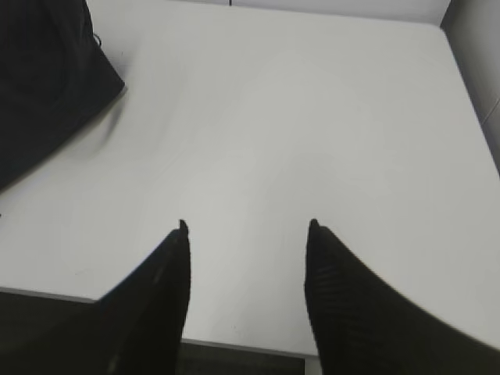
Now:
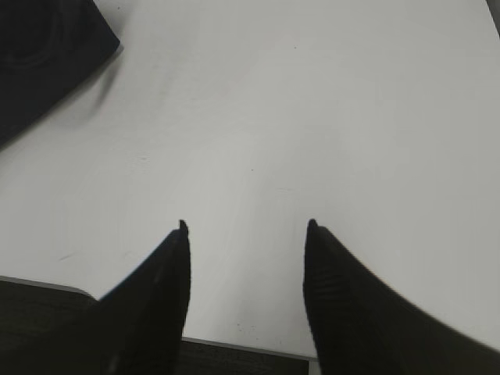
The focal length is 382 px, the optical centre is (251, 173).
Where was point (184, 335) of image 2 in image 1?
[184, 337]
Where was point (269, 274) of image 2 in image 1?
[261, 283]
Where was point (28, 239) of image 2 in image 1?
[46, 259]
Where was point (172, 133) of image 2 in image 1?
[172, 163]
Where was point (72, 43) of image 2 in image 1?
[84, 87]
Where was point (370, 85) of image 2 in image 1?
[346, 117]
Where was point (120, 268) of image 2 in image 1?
hidden
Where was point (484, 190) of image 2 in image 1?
[447, 205]
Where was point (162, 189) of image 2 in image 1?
[164, 212]
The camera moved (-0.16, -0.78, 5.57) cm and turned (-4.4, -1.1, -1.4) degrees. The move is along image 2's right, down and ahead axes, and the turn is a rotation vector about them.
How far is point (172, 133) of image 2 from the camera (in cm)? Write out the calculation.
In image 1: (172, 163)
Lens distortion: small
Corrected for the turn = (172, 163) rotated by (4.4, 1.1, 1.4) degrees = (180, 132)
Disparity in x = 180 − 172 = 8 px, too small to triangulate
Depth by eye ≈ 43.1 cm
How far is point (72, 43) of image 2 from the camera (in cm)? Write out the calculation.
In image 1: (84, 87)
Lens distortion: small
Corrected for the turn = (84, 87) rotated by (4.4, 1.1, 1.4) degrees = (92, 52)
Disparity in x = 92 − 72 = 20 px
Pixels from centre = 92 − 251 = -159 px
Depth = (focal length × move right − pixels from centre × move ahead) ÷ disparity = (382 × (-0.16) − (-159) × 5.57) ÷ 20 = (-61.12 − (-885.63)) ÷ 20 = 824.51 ÷ 20 = 41.2 cm
